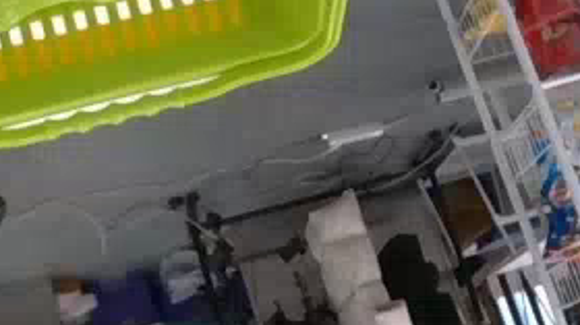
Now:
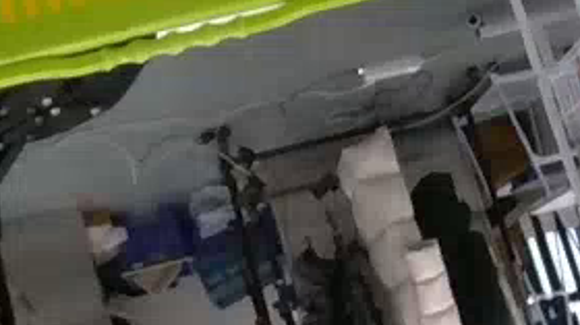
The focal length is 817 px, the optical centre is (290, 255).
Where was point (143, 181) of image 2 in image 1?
[112, 248]
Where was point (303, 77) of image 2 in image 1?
[268, 144]
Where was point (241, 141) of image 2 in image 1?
[209, 207]
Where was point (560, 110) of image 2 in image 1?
[514, 171]
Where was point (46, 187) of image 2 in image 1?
[14, 256]
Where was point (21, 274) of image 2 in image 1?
out of view
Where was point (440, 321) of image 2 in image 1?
out of view
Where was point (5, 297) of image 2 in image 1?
out of view
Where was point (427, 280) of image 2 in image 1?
out of view
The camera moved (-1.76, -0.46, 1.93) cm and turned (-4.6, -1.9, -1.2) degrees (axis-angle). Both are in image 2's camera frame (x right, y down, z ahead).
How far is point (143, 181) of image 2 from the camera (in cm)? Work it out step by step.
Match in image 1: (112, 248)
Lens distortion: small
Without the rotation = (112, 248) rotated by (4.6, 1.9, 1.2) degrees = (140, 179)
Parallax in x = 140 - 143 = -3 px, too small to triangulate
Estimated depth ≈ 383.3 cm
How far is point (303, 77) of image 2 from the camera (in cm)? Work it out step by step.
Match in image 1: (268, 144)
Lens distortion: small
Without the rotation = (268, 144) rotated by (4.6, 1.9, 1.2) degrees = (298, 76)
Parallax in x = 298 - 303 = -5 px, too small to triangulate
Estimated depth ≈ 313.6 cm
